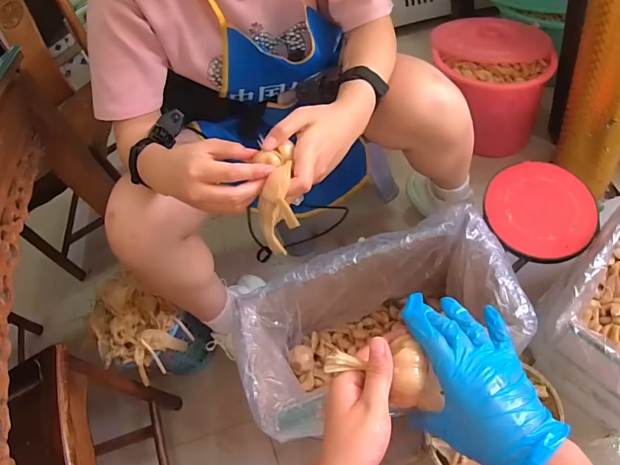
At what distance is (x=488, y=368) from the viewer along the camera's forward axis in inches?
11.64

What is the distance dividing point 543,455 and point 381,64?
1.602 ft

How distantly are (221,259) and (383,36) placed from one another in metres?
0.738

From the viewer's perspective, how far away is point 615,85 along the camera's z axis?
61.3 cm

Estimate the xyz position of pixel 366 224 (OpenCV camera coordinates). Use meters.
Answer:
(0.149, -0.020, 1.111)

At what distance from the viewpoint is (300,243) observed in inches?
43.12

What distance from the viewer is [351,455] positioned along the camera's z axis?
278mm

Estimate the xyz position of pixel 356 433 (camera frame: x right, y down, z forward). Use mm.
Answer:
(31, 148, 287)

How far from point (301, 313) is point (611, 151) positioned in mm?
738

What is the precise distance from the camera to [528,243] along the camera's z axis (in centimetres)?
66.9

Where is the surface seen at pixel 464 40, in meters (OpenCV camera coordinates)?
(0.340, -0.479, 0.904)

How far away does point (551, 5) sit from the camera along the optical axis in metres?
0.940

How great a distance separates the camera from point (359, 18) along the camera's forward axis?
0.550 metres

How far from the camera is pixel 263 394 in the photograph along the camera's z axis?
617 millimetres

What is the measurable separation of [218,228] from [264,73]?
540 mm

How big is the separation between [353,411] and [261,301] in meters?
0.412

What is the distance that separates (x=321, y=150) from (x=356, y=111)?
8.2 centimetres

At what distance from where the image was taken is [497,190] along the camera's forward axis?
751 mm
